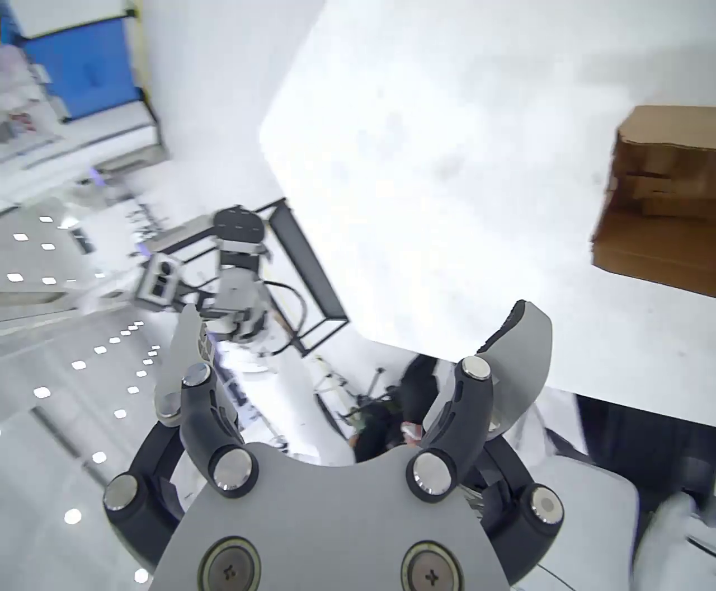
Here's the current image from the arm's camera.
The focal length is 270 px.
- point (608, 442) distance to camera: 645 millimeters
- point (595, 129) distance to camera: 202 millimeters
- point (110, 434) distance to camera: 3511 millimeters
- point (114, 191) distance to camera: 3708 millimeters
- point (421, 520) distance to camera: 51 millimeters
